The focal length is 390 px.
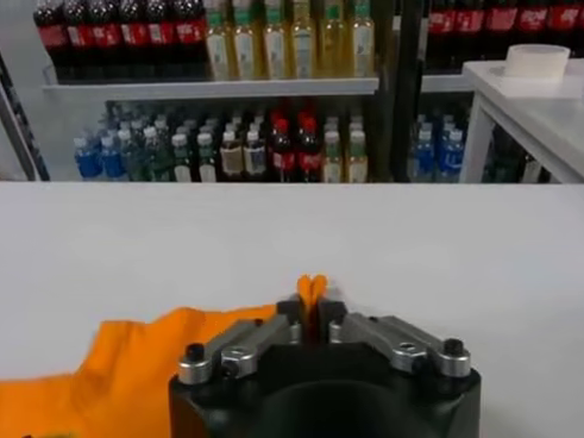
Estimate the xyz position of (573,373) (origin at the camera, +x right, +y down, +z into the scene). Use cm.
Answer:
(13.3, 7.3, 17.8)

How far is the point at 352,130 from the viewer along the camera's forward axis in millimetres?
1103

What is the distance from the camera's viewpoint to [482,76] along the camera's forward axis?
2.291ft

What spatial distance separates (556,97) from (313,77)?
0.57 m

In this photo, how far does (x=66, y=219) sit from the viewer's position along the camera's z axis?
12.69 inches

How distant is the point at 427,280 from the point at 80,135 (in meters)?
1.25

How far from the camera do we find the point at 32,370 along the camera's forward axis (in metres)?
0.20

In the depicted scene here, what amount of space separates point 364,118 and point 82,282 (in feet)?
3.35

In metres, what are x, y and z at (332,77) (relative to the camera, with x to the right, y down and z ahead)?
(0.103, -0.355, 0.980)

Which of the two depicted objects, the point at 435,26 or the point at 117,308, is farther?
the point at 435,26

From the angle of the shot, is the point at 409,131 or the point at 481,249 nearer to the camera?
the point at 481,249

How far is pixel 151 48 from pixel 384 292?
98.5cm

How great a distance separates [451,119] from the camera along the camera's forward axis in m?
1.12

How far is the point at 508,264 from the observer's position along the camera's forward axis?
24.6 centimetres

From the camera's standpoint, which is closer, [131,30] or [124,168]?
[131,30]

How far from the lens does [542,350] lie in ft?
0.62

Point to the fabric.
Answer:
(312, 304)

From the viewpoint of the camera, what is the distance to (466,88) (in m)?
0.96
